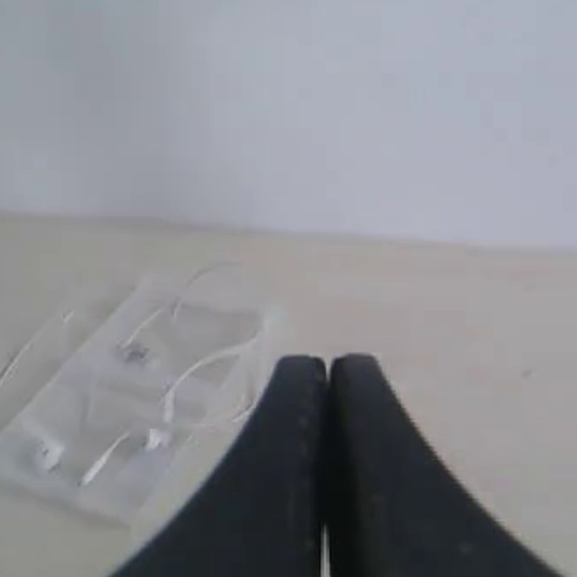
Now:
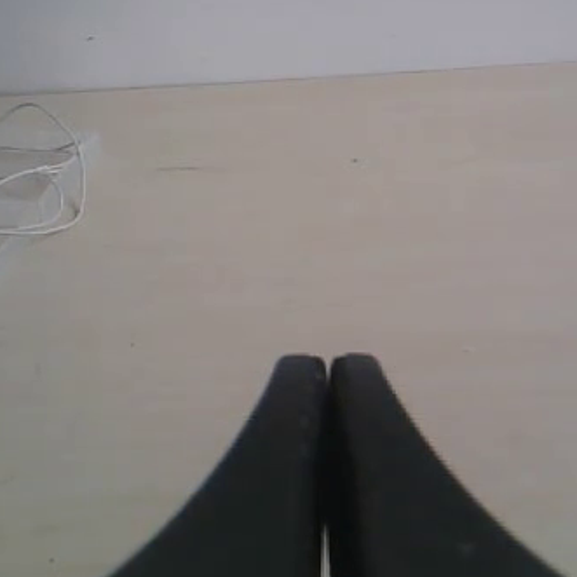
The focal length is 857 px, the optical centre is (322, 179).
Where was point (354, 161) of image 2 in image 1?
[528, 384]
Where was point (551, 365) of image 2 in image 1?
out of view
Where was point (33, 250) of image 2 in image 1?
[213, 446]
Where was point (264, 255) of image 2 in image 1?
hidden
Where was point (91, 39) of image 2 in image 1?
[283, 203]
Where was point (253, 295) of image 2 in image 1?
hidden
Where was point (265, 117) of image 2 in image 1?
[441, 309]
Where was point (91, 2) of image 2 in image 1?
[289, 172]
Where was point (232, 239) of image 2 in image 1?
hidden
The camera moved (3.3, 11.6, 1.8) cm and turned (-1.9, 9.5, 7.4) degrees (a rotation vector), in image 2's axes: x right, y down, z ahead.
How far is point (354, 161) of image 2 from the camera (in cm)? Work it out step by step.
In image 1: (528, 384)
Lens distortion: small
With the camera's turn undone = (528, 384) rotated by (1.9, -9.5, -7.4) degrees = (403, 331)
Shift in y = 331 - 161 = 170 px
Pixels from centre = 331 - 179 = 152 px
Depth = (focal length * move down - pixels from centre * move ahead) / shift = (857 * 11.6 - 152 * 1.8) / 170 = (9941.2 - 273.6) / 170 = 9667.6 / 170 = 56.9 cm
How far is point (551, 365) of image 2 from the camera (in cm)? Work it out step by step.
In image 1: out of view, so can't triangulate
Depth by eye ~ 40.0 cm
